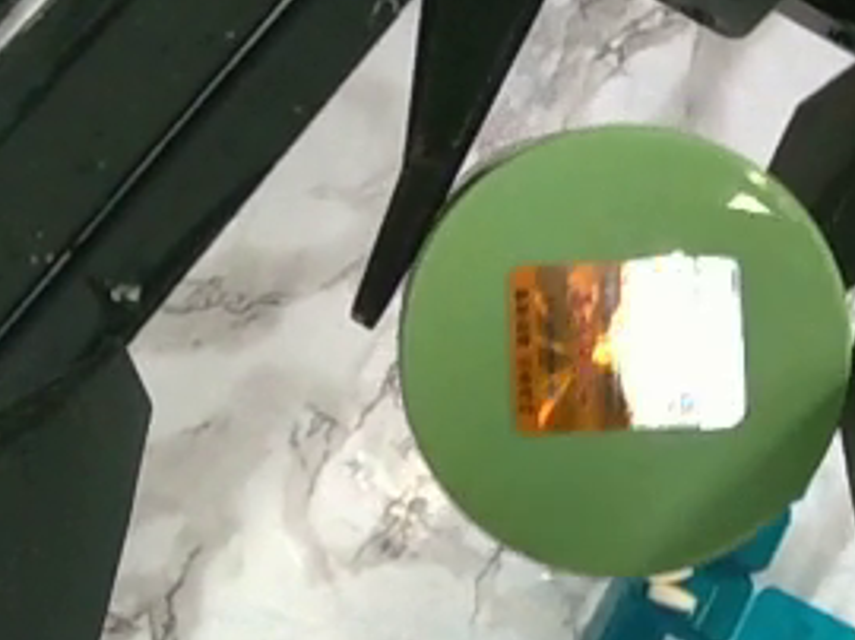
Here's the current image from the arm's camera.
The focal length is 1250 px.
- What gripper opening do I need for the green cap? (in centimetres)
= 4.9
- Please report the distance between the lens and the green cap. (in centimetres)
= 13.4
